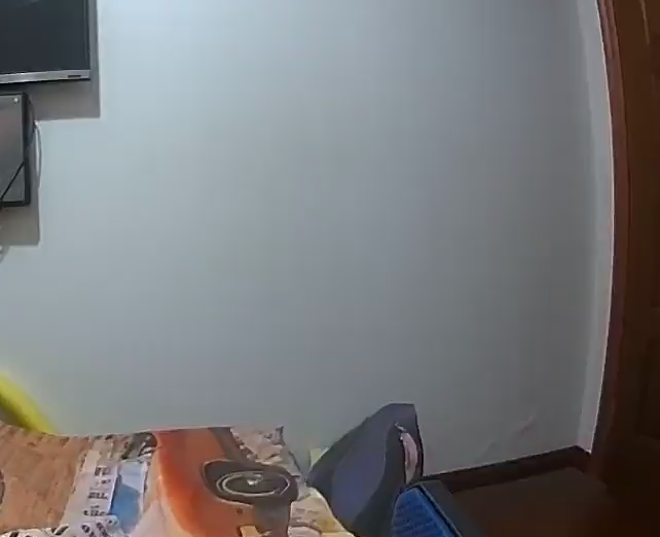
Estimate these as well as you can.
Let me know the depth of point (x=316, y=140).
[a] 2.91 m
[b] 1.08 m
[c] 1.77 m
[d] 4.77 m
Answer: [c]
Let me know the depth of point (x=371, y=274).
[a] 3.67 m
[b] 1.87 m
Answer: [b]
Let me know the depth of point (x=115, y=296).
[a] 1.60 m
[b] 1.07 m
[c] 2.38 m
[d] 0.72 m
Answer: [a]
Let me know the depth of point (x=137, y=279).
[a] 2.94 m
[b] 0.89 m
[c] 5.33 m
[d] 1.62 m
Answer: [d]
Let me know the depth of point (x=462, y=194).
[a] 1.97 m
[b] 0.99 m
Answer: [a]
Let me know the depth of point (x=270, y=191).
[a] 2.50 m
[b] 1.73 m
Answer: [b]
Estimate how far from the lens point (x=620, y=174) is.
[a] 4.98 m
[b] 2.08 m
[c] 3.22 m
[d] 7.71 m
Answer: [b]
